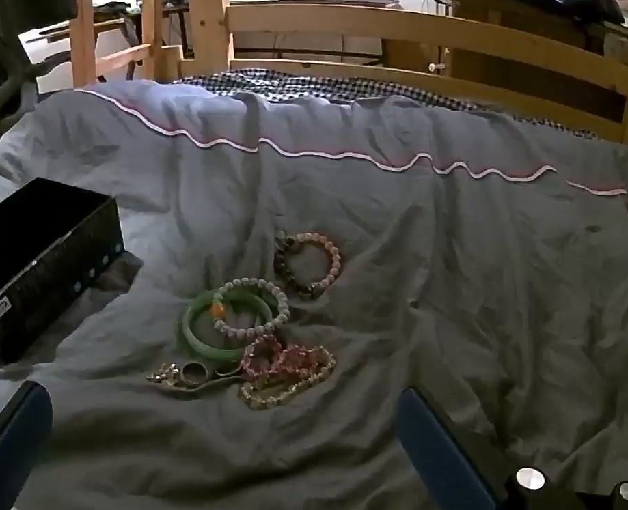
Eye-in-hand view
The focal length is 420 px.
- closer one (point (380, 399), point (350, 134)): point (380, 399)
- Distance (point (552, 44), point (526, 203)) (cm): 58.7
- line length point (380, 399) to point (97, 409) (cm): 18.5
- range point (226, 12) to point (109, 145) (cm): 62.3
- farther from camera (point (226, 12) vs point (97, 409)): point (226, 12)
